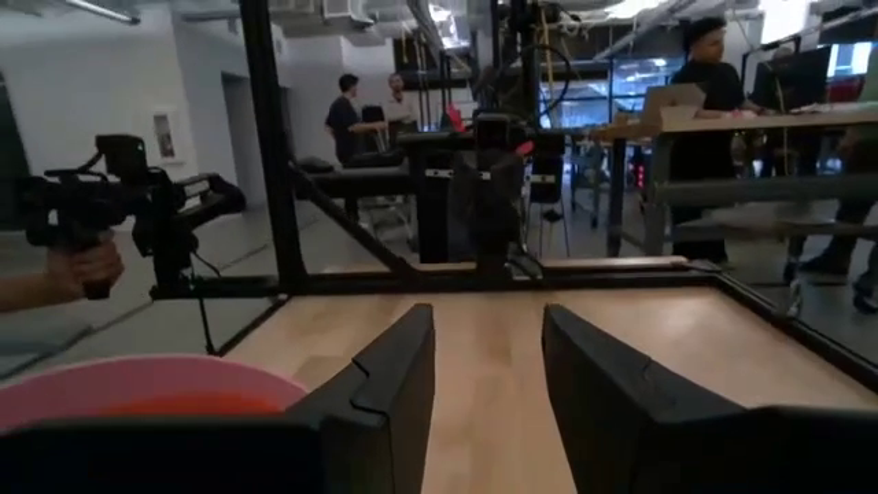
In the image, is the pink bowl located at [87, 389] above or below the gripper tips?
below
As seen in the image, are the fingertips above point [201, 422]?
yes
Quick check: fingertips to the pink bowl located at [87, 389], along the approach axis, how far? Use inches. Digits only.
3.3
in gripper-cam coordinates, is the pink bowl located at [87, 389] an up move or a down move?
down
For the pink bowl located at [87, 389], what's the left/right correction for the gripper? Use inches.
7.3 left
